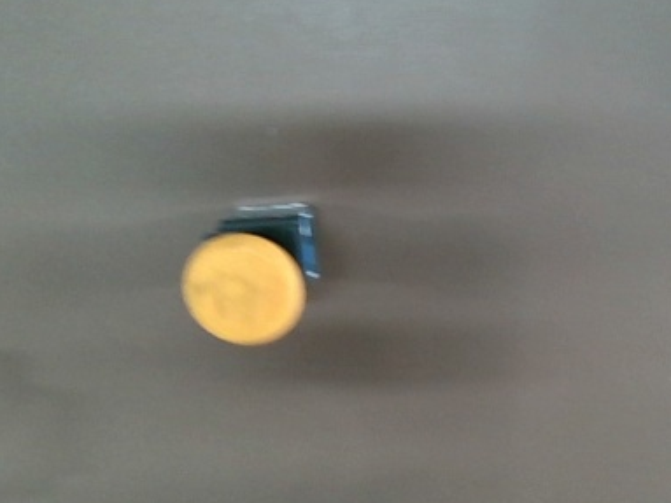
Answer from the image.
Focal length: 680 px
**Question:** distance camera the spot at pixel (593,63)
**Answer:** about 11.1 inches

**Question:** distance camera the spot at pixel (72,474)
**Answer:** about 13.5 inches

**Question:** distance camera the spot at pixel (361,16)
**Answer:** about 11.2 inches

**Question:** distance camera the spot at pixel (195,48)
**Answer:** about 11.4 inches

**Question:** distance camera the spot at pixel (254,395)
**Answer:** about 12.9 inches

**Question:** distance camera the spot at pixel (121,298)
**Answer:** about 12.6 inches

